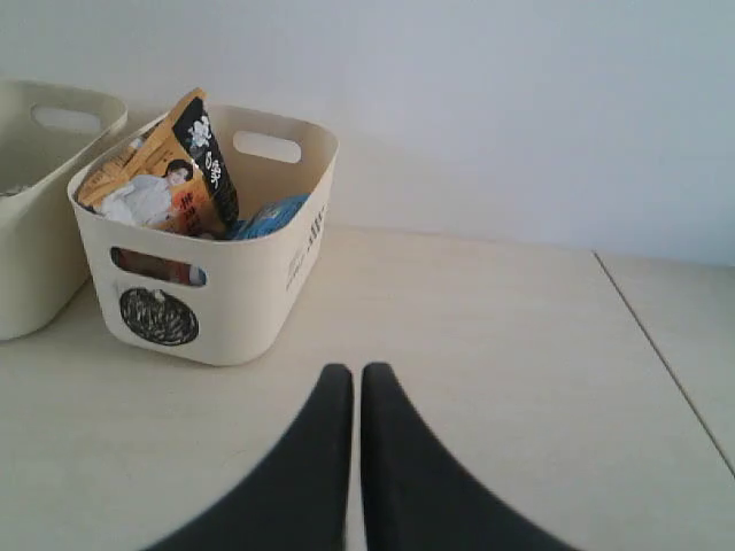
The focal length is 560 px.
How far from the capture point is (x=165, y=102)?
59.7cm

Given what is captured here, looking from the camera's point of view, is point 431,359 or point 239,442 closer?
point 239,442

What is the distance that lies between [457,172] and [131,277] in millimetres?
374

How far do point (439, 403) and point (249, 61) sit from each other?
37.8 cm

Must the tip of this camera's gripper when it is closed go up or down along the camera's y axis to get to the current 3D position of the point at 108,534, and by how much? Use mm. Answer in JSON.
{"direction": "down", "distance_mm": 147}

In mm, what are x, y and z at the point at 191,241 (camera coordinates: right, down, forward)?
(-121, -7, 395)

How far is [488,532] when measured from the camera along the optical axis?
6.2 cm

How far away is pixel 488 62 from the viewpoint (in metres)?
0.57

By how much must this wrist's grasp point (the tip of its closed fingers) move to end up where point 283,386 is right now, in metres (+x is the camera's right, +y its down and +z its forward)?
(-0.069, 0.081, 0.358)

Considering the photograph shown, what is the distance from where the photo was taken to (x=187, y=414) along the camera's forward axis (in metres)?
0.44

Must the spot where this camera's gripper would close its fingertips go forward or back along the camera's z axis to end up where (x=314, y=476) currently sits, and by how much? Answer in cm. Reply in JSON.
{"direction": "back", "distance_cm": 4.5}

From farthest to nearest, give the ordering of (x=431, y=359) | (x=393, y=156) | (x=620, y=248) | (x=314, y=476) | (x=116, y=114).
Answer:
(x=620, y=248) > (x=393, y=156) > (x=116, y=114) > (x=431, y=359) > (x=314, y=476)

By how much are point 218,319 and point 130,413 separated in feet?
0.32

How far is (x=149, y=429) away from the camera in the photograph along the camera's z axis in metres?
0.43

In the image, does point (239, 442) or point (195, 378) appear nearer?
point (239, 442)

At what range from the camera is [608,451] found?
1.528 feet

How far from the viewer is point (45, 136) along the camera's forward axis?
0.61 meters

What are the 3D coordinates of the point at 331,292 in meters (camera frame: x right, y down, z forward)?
(-0.036, 0.042, 0.590)

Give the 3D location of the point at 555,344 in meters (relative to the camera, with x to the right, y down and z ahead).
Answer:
(0.189, 0.093, 0.565)

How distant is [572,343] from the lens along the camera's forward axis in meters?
0.57

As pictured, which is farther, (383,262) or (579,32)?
(383,262)

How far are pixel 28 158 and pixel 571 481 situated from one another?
2.047ft

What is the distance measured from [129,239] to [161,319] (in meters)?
0.08

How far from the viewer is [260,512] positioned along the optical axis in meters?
0.07

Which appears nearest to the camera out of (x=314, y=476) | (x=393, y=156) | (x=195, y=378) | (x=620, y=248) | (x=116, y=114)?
(x=314, y=476)

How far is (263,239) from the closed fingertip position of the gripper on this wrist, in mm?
298

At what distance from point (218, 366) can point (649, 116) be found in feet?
1.66
